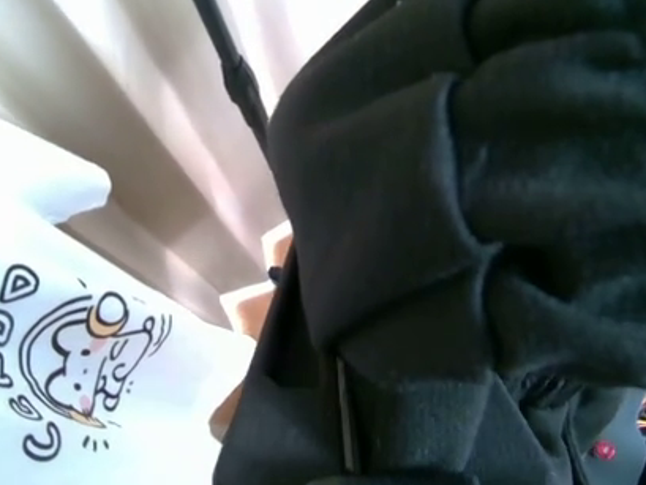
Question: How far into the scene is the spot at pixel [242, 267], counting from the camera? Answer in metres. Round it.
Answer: 1.27 metres

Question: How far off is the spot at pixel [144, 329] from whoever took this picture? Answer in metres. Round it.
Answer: 0.60 metres

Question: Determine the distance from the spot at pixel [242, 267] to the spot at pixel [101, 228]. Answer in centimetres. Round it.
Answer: 46 centimetres

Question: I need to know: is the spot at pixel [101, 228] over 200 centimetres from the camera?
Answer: No

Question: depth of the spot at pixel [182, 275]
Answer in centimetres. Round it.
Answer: 113 centimetres

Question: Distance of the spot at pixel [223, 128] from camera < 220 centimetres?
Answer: Yes

